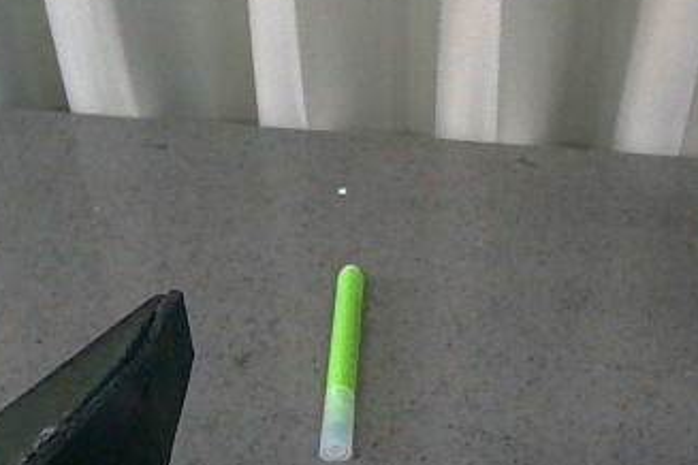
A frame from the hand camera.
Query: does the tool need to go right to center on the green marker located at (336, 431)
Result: no
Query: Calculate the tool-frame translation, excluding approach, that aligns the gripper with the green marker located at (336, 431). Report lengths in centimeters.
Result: left by 6.4, down by 26.1
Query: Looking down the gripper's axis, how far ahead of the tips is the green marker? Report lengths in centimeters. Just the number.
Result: 21.7
